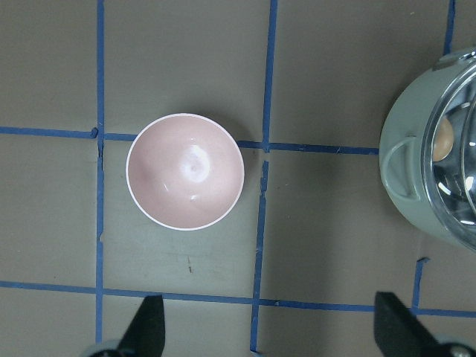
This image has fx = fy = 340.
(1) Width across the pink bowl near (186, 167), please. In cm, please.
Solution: 14.9
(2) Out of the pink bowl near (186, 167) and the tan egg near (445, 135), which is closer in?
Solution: tan egg
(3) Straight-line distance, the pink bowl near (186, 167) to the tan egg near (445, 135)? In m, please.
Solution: 0.341
